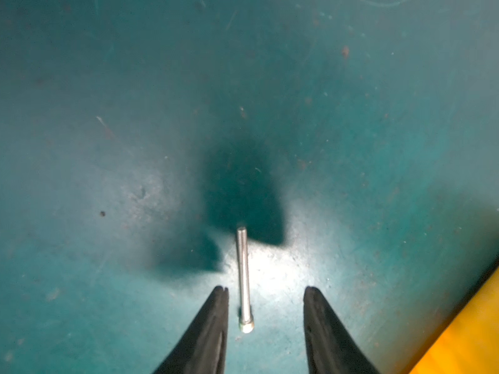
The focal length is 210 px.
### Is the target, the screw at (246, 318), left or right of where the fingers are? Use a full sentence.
Relative to the end effector, the screw at (246, 318) falls on the left.

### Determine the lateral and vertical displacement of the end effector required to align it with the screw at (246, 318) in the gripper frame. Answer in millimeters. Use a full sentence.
The alignment correction needed for the screw at (246, 318) in the gripper's own frame is 12 millimeters left and 26 millimeters down.

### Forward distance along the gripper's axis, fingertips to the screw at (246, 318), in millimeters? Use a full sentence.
For the fingertips to be even with the screw at (246, 318), the arm must advance 8 millimeters.

